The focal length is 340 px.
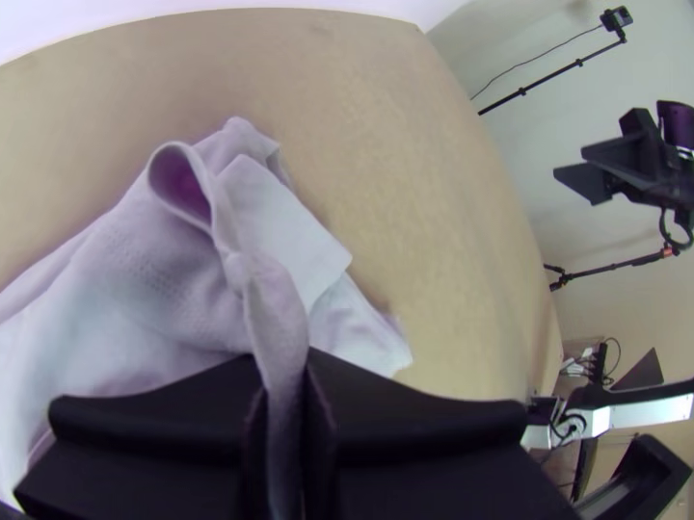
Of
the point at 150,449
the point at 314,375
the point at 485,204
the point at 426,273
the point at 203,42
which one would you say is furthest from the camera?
the point at 485,204

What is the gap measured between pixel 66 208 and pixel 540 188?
1846mm

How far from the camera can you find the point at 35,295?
0.112 m

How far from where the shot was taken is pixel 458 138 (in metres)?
0.447

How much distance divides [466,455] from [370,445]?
0.017 meters

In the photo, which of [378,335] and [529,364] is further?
[529,364]

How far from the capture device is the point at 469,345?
1.179 feet

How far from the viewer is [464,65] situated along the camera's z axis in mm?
1306

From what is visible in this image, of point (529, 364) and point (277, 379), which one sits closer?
point (277, 379)

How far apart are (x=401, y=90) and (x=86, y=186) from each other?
36.6 cm

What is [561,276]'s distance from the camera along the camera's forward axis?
1.556 metres

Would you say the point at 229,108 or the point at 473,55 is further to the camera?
the point at 473,55

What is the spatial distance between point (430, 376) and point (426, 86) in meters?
0.386

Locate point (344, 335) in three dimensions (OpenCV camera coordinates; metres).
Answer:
(-0.001, 0.049, 0.212)

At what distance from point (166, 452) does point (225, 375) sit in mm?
37

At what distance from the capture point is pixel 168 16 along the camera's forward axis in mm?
200

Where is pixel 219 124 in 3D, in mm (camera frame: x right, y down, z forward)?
(-89, -99, 214)

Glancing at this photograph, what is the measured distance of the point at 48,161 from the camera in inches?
5.23

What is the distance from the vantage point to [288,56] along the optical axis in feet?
0.897

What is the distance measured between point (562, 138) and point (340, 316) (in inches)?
63.50

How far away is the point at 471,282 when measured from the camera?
1.254ft

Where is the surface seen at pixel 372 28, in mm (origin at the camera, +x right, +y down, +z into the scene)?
(51, -327, 389)

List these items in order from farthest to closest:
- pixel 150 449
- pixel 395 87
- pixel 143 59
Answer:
pixel 395 87 > pixel 143 59 > pixel 150 449
